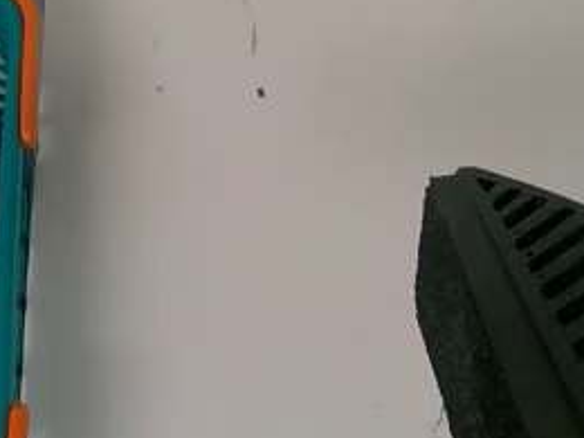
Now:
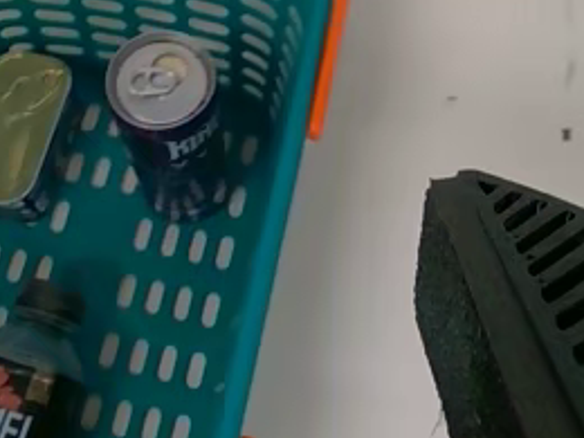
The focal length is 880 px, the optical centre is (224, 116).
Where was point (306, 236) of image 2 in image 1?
[60, 236]
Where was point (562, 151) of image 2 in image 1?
[267, 107]
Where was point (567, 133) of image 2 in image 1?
[261, 92]
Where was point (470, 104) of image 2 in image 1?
[177, 89]
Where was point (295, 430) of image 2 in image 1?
[83, 400]
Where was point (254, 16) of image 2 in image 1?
out of view
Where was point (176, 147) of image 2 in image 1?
out of view
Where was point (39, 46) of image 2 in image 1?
out of view
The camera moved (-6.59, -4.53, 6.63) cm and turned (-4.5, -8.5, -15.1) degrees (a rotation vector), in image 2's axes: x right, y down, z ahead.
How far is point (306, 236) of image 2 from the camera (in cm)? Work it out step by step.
In image 1: (60, 236)
Lens distortion: small
With the camera's turn undone = (60, 236) rotated by (4.5, 8.5, 15.1) degrees = (176, 137)
Shift in x = 176 − 306 = -130 px
Pixels from centre = 176 − 224 = -48 px
Depth = (focal length × move right − pixels from centre × move ahead) ÷ shift = (880 × (-6.59) − (-48) × 6.63) ÷ (-130) = (-5799.2 − (-318.24)) ÷ (-130) = -5480.96 ÷ (-130) = 42.2 cm
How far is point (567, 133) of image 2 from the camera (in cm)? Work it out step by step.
In image 1: (261, 92)
Lens distortion: small
With the camera's turn undone = (261, 92) rotated by (4.5, 8.5, 15.1) degrees = (407, 50)
Shift in x = 407 − 567 = -160 px
Pixels from centre = 407 − 224 = 183 px
Depth = (focal length × move right − pixels from centre × move ahead) ÷ shift = (880 × (-6.59) − 183 × 6.63) ÷ (-160) = (-5799.2 − 1213.29) ÷ (-160) = -7012.49 ÷ (-160) = 43.8 cm
